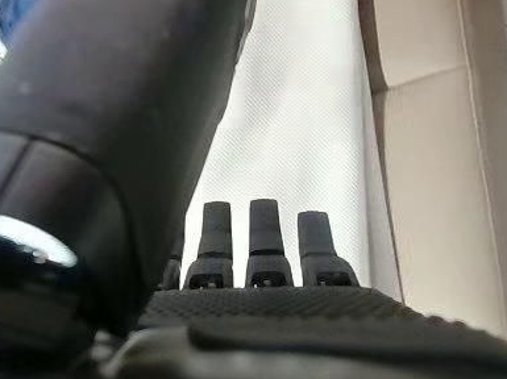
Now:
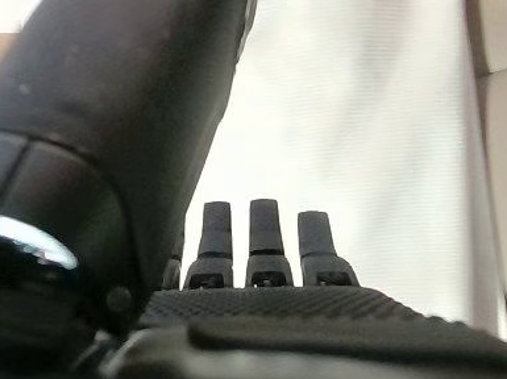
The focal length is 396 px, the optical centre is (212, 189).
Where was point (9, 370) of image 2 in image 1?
on the gripper
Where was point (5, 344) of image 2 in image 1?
on the gripper
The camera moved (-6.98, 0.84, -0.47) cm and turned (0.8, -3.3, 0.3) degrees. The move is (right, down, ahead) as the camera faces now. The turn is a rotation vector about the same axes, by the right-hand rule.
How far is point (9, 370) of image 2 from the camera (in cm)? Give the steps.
Match in image 1: it moves with the camera, so can't triangulate
Depth by eye ≈ 5.2 cm
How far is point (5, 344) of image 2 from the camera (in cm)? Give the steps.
Match in image 1: it moves with the camera, so can't triangulate
Depth by eye ≈ 5.3 cm
